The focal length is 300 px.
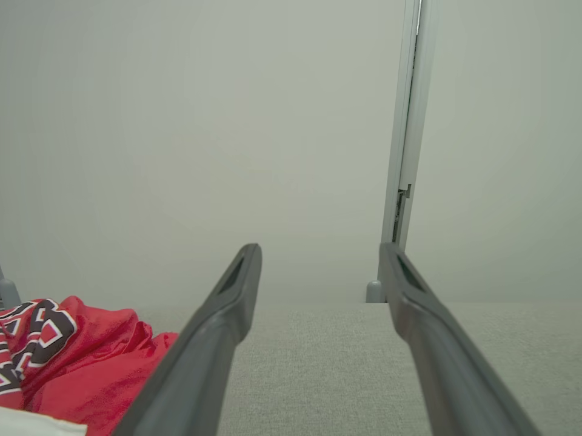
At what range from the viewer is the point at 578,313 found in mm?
408

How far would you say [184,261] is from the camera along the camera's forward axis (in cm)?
78.0

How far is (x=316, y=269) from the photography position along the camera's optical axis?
77.4 centimetres

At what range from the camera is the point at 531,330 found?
36.4cm

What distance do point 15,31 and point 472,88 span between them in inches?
37.95

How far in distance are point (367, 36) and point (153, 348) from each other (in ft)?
2.178

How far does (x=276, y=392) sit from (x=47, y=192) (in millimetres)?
731

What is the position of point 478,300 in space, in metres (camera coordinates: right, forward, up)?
(0.522, 0.786, -0.234)

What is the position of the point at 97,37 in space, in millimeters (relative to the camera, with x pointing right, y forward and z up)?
(-389, 621, 364)

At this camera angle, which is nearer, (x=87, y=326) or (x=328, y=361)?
(x=87, y=326)

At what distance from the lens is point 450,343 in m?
0.065

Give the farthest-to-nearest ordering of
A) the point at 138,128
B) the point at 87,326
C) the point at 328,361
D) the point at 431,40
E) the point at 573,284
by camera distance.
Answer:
the point at 573,284
the point at 138,128
the point at 431,40
the point at 328,361
the point at 87,326

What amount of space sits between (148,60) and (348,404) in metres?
0.706

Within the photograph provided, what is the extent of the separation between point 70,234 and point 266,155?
509 millimetres

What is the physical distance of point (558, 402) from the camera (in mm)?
252

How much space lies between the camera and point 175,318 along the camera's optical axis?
42.8 centimetres

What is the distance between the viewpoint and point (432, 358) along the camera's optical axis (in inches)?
2.55

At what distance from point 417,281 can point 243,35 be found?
26.67 inches

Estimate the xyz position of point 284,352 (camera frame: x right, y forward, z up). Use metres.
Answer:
(-0.007, 0.350, -0.154)

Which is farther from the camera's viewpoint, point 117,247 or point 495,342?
point 117,247

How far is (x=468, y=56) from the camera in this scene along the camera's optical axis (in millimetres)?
607

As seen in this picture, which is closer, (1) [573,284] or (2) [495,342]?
(2) [495,342]

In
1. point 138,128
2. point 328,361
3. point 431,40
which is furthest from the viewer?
point 138,128
